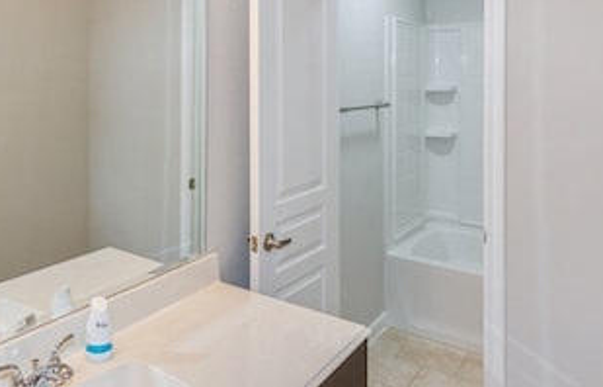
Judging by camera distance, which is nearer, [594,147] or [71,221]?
[71,221]

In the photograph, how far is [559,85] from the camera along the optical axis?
2070mm

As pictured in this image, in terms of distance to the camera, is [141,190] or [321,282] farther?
[321,282]

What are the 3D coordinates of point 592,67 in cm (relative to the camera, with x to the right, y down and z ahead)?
(89, -40, 202)

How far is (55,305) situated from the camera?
128 cm

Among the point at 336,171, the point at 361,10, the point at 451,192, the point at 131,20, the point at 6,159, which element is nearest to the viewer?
the point at 6,159

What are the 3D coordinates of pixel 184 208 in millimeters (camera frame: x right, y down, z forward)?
(-395, 49, 1815)

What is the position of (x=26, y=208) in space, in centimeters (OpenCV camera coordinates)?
(-69, 4, 128)

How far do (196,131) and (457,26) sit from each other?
272 cm

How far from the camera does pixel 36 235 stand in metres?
1.30

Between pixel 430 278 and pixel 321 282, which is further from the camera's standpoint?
pixel 430 278

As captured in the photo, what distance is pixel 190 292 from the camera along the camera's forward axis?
1707 millimetres

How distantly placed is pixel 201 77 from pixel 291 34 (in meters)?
0.40

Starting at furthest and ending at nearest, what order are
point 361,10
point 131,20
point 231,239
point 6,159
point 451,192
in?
point 451,192, point 361,10, point 231,239, point 131,20, point 6,159

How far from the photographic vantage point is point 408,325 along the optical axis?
11.6 feet

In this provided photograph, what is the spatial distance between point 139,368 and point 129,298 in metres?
0.26

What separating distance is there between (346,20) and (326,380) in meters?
2.14

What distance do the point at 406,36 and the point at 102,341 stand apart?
10.2 feet

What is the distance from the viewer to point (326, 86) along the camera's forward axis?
2.29m

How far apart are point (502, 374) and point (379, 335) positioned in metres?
1.27

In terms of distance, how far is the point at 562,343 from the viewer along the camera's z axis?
2.16 metres

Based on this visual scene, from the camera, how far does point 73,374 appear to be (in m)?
1.15

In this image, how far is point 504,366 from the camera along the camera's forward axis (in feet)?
7.33
